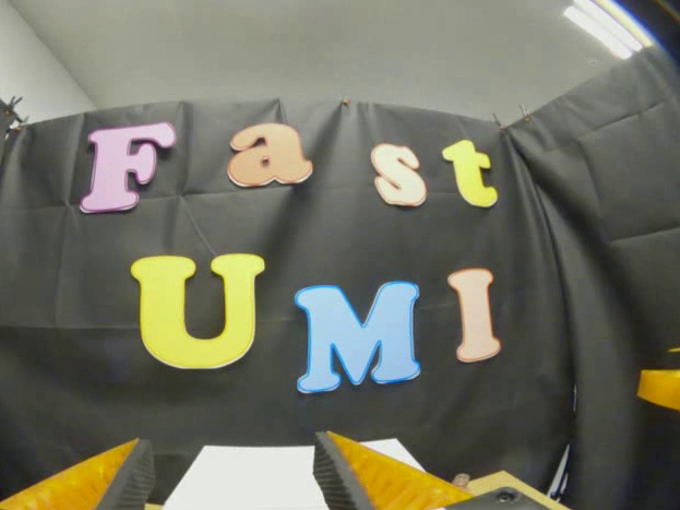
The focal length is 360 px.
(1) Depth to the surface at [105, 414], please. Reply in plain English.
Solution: The range from the camera to the surface at [105, 414] is 621 millimetres.
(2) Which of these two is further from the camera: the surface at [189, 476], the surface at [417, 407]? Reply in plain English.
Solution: For the surface at [189, 476] versus the surface at [417, 407], the deeper object is the surface at [417, 407].
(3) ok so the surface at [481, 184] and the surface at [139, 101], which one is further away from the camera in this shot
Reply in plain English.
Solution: Between the surface at [481, 184] and the surface at [139, 101], the one lying at greater depth is the surface at [139, 101].
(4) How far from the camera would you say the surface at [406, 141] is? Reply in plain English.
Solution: The picture puts the surface at [406, 141] at a depth of 1227 millimetres.
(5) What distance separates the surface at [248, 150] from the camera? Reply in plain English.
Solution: The surface at [248, 150] is at a depth of 1027 millimetres.
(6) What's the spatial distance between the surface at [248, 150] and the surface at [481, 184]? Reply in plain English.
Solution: The distance of the surface at [248, 150] from the surface at [481, 184] is about 863 millimetres.
